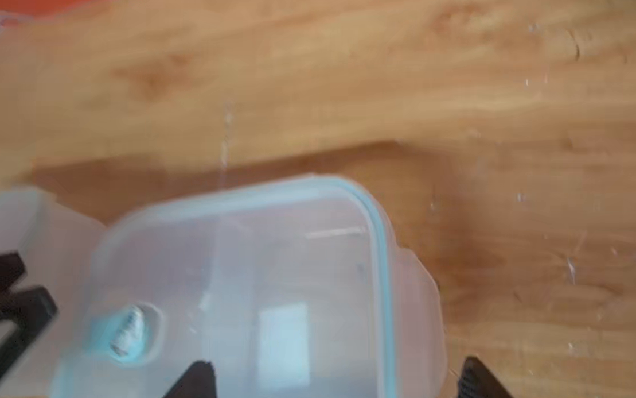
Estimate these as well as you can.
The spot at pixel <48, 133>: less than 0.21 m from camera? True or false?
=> False
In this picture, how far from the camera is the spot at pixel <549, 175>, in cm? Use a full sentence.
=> The distance between the lens and the spot at pixel <549, 175> is 22.2 cm.
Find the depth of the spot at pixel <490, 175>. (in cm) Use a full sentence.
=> The spot at pixel <490, 175> sits 23.6 cm from the camera.
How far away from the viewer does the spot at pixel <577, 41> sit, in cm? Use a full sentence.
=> In this image, the depth of the spot at pixel <577, 41> is roughly 24.0 cm.
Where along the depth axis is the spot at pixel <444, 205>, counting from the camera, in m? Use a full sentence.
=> Seen from the camera, the spot at pixel <444, 205> lies at a depth of 0.242 m.
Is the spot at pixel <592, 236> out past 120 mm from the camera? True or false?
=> True
